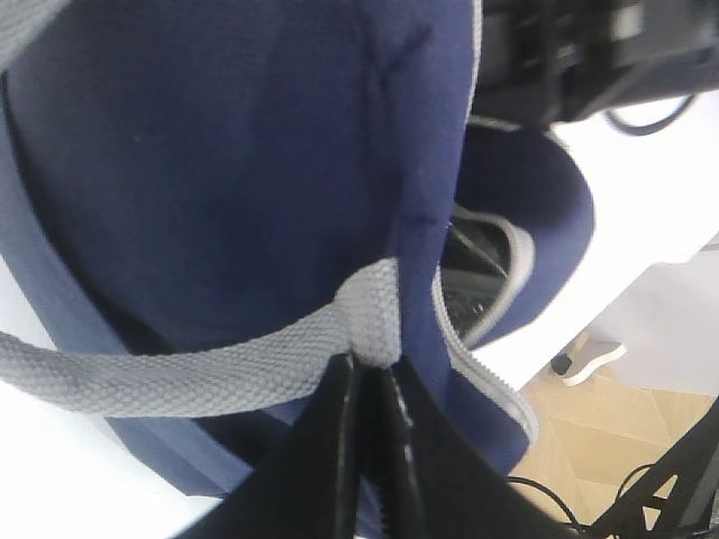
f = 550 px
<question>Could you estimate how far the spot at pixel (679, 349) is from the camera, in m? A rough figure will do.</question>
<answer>1.22 meters or so.</answer>
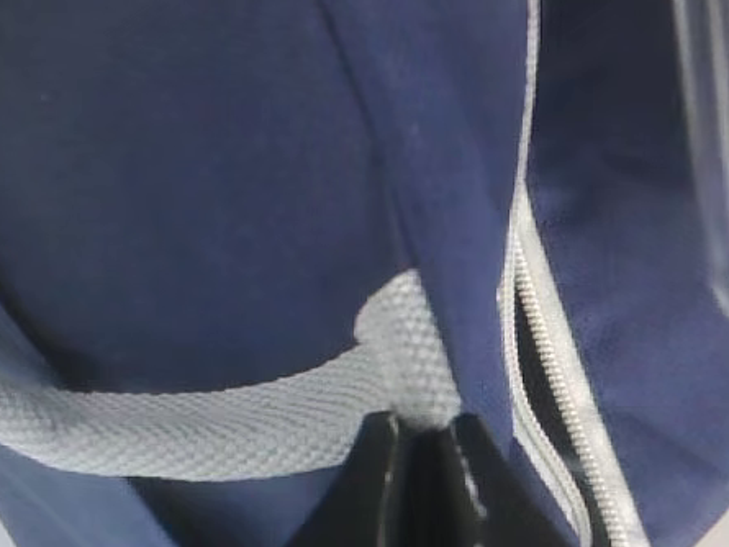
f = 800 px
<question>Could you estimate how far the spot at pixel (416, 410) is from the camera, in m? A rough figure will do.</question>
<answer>0.11 meters or so.</answer>
